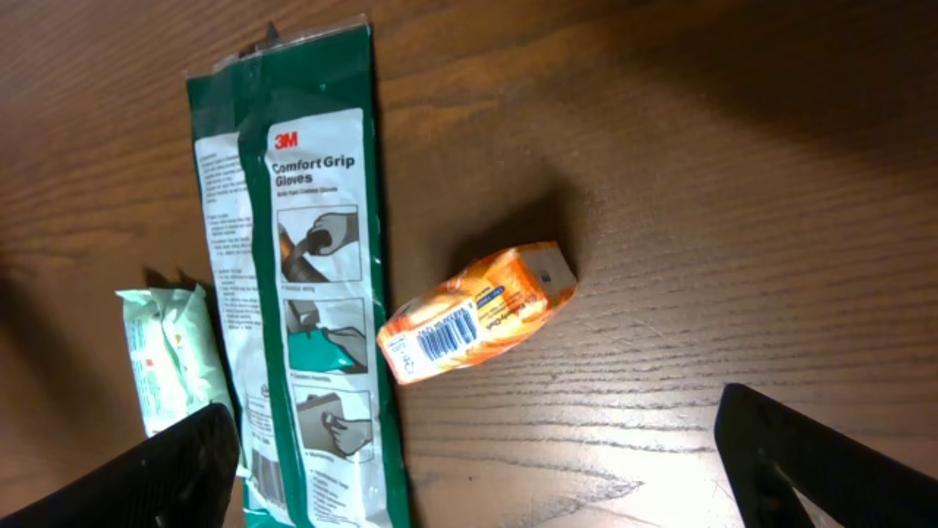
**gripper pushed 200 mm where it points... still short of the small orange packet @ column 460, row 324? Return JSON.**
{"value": false}

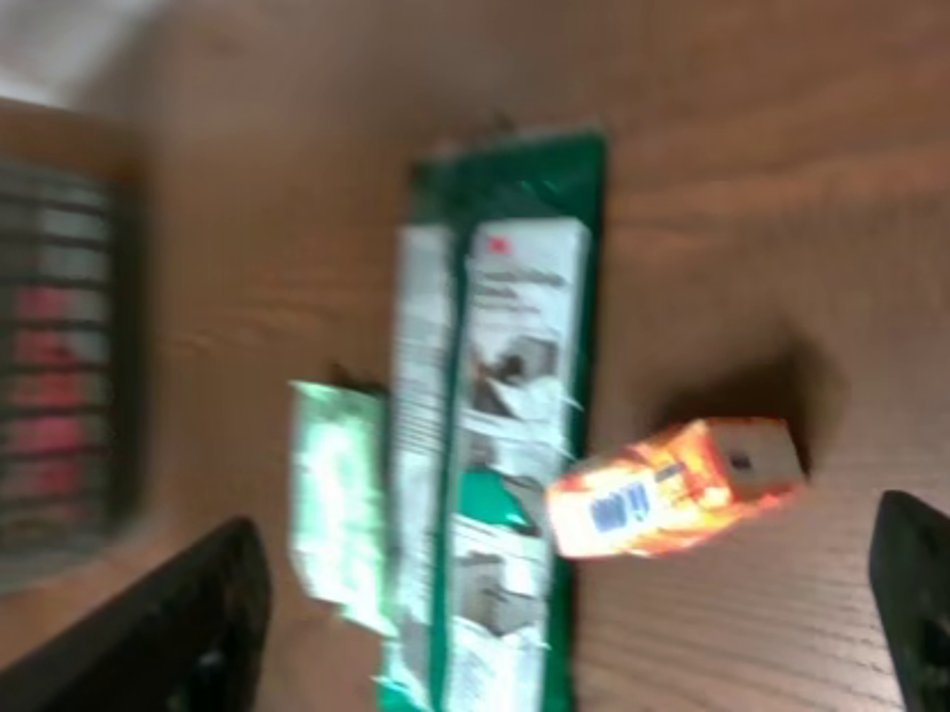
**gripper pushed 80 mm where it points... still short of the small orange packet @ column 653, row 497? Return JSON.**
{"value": true}

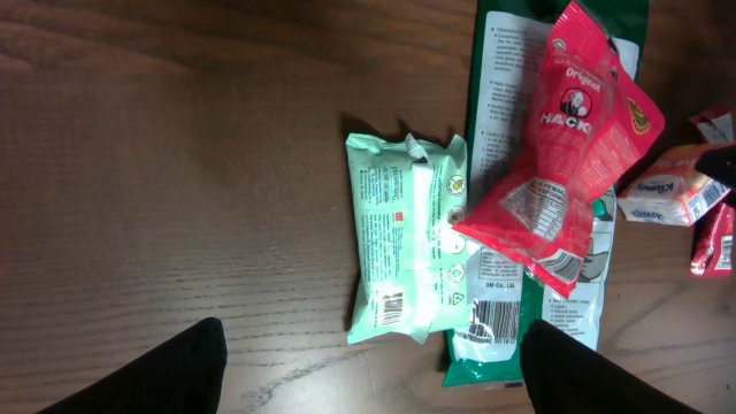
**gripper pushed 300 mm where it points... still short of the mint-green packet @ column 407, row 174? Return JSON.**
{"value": false}

